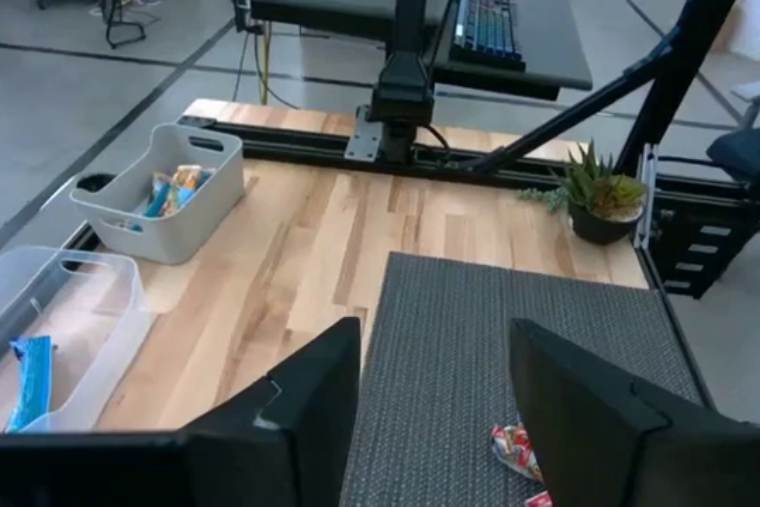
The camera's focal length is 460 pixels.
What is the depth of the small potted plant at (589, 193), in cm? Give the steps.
Actual size ≈ 9.1 cm
Endpoints: (571, 218), (613, 163)
Apparent size = √((613 − 571)² + (218 − 163)²) = 69 px
Depth = focal length × actual size / apparent size = 460 × 9.1 / 69 = 60.7 cm
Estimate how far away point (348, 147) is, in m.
0.75
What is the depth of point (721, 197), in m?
0.73
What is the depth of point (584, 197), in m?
0.62
